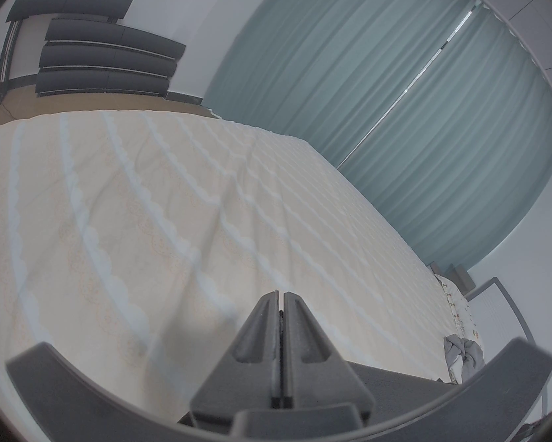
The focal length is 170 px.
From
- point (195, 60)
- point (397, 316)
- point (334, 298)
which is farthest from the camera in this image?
point (195, 60)

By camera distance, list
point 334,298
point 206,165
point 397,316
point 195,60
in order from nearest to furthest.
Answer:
point 334,298
point 206,165
point 397,316
point 195,60

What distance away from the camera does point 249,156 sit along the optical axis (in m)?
0.398

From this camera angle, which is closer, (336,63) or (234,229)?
(234,229)

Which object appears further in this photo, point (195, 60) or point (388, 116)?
point (195, 60)

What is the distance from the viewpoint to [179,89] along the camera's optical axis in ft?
4.506

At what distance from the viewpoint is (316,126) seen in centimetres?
130.0

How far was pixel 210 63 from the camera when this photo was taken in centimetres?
130.3

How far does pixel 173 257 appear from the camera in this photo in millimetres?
152

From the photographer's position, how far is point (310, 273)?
25.5 cm

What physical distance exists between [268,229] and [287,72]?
1.639 m

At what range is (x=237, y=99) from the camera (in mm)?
1522

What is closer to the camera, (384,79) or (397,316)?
(397,316)

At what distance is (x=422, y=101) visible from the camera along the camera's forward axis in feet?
2.832

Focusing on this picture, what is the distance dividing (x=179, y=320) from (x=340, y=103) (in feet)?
5.186

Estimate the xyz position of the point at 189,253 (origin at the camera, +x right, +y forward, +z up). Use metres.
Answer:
(-0.089, 0.165, -0.034)

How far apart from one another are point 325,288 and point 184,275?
200 mm

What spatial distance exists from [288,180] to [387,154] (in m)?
1.193

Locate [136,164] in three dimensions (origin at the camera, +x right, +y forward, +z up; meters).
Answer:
(-0.190, 0.185, 0.074)

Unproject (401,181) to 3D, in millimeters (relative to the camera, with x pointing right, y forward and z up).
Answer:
(1026, 1177, 310)

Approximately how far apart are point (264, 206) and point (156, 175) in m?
0.177

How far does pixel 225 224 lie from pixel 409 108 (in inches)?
61.77

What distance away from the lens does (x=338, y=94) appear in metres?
1.128
